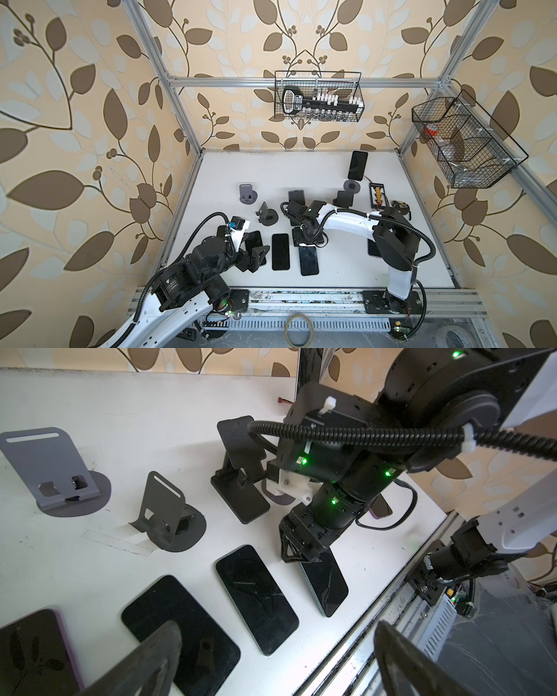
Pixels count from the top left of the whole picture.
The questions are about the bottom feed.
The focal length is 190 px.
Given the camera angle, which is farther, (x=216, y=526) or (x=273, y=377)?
(x=273, y=377)

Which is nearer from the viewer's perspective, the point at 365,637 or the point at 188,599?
the point at 188,599

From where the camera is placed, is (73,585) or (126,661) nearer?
(126,661)

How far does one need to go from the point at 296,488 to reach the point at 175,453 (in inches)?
10.72

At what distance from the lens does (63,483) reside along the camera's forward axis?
0.811 feet

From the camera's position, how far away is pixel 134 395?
43.5 centimetres

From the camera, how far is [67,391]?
0.383 m

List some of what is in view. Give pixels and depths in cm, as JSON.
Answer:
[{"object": "teal-edged phone", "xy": [327, 583], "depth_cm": 32.9}]

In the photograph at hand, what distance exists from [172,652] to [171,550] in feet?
0.784

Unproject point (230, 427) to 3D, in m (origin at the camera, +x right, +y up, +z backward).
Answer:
(-0.073, 0.132, -0.293)

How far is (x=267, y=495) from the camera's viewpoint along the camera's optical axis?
41.4 centimetres

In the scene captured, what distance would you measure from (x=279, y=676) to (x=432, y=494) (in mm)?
744

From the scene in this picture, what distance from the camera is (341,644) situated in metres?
0.310

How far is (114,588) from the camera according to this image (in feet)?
0.828

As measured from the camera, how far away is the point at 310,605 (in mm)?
325

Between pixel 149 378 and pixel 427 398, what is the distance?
0.600m

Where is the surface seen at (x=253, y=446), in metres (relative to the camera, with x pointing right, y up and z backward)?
(-0.040, 0.115, -0.319)

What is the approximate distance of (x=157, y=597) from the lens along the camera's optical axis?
0.256 m
